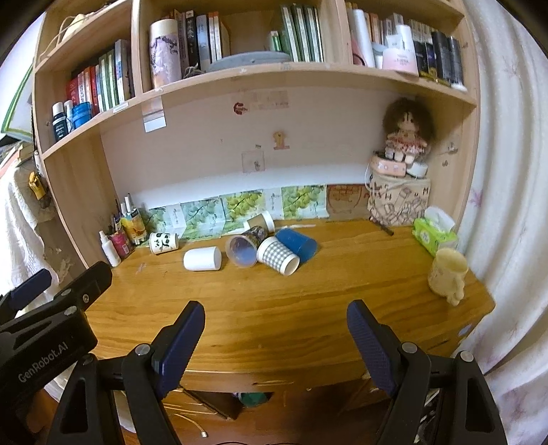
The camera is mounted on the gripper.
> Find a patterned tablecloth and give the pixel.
I can't find the patterned tablecloth in this picture.
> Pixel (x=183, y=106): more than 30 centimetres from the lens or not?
yes
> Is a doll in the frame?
yes
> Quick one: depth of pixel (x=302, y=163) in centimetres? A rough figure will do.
about 69 centimetres
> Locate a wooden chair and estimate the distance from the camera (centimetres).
This image doesn't seem to have a wooden chair in it.
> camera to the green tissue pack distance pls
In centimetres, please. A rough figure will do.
about 48 centimetres
